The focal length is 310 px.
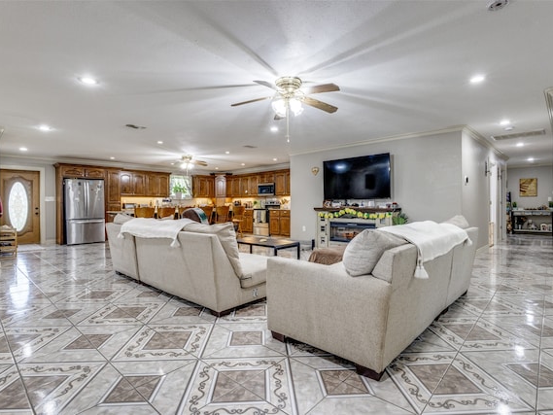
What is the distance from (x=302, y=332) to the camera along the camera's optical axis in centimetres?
212

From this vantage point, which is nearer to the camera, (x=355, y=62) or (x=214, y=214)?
(x=355, y=62)

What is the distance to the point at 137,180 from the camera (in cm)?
931

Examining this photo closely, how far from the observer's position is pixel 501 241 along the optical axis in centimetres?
794

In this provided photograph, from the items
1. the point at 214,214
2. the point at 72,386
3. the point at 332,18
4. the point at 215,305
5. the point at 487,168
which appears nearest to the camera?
the point at 72,386

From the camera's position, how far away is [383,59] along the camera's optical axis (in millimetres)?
2732

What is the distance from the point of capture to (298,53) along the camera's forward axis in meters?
2.59

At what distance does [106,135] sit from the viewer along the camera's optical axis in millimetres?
5577

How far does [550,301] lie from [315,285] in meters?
2.89

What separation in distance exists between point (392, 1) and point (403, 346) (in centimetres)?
221

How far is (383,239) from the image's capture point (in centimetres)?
177

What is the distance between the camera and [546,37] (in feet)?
7.91

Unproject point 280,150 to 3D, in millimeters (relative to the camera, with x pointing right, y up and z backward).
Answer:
(92, 1363, -7281)

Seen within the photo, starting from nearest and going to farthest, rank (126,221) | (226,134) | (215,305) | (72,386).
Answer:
(72,386), (215,305), (126,221), (226,134)

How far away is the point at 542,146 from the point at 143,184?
10.6m

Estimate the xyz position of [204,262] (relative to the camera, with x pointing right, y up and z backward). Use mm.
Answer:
(-638, -491, -2716)

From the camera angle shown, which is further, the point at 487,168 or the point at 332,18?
the point at 487,168

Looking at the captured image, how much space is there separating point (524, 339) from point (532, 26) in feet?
7.63

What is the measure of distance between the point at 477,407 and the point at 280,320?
1.22 meters

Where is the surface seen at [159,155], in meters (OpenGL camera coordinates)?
(-2.94, 1.32, -7.71)

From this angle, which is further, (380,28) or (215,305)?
(215,305)

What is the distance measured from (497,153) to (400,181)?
366 centimetres

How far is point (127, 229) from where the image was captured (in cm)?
374
